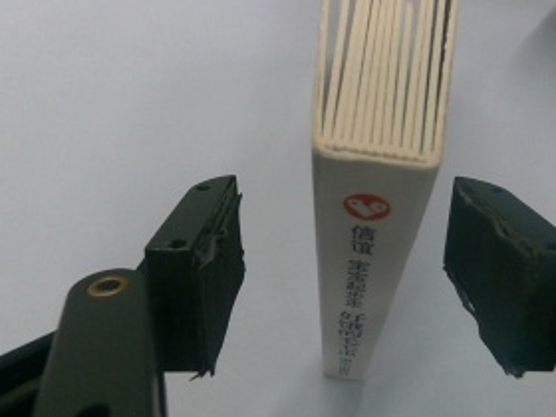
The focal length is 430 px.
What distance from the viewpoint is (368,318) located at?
0.105 meters

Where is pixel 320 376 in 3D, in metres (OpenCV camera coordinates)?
(0.016, 0.063, 0.161)

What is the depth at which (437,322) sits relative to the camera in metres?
0.166

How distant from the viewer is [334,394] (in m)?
0.157

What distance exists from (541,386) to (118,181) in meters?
0.205

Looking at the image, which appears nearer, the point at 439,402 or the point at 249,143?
the point at 439,402

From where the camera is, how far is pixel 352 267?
0.084 meters

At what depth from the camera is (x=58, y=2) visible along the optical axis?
1.027ft

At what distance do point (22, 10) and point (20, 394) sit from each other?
0.320 m

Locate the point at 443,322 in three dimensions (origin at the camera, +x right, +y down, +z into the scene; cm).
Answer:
(6.6, 4.6, 16.6)

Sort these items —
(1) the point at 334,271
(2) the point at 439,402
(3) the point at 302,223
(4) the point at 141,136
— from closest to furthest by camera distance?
(1) the point at 334,271 → (2) the point at 439,402 → (3) the point at 302,223 → (4) the point at 141,136

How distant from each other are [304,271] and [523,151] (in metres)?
0.127

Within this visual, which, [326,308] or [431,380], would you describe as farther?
[431,380]

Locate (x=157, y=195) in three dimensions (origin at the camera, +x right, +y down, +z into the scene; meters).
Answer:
(-0.057, -0.006, 0.214)

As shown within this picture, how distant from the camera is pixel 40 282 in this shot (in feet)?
0.636

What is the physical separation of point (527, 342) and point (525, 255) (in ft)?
0.055

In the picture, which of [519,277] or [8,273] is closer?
[519,277]

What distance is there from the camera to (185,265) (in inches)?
2.97

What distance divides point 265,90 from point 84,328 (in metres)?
0.201

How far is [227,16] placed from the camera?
0.948 feet

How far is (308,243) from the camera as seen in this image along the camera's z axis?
7.54 inches

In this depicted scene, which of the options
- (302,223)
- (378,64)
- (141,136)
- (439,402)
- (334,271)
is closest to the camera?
(378,64)

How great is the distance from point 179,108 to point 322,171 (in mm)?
200
